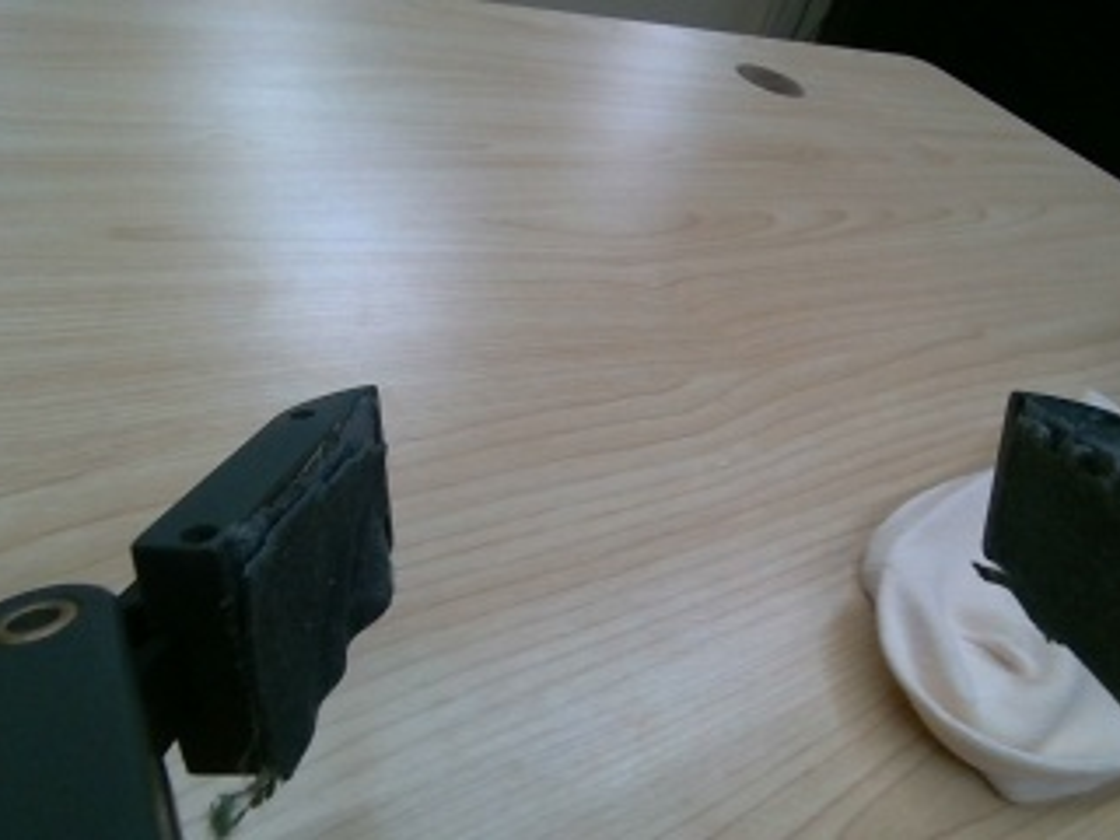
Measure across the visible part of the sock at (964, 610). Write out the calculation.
Physical size ≈ 7.9 cm
Edge pixels: (904, 507), (1071, 794)
Apparent size = √((1071 − 904)² + (794 − 507)²) = 332 px
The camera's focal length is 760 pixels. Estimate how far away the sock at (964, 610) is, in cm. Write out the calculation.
Distance from the camera = focal length × physical size ÷ apparent size = 760 × 7.9 ÷ 332 = 18.1 cm
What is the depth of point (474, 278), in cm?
25.1
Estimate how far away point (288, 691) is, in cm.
7.2
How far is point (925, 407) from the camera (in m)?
0.27
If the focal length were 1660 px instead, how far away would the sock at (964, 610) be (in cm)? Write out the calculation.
Distance from the camera = focal length × physical size ÷ apparent size = 1660 × 7.9 ÷ 332 = 39.5 cm
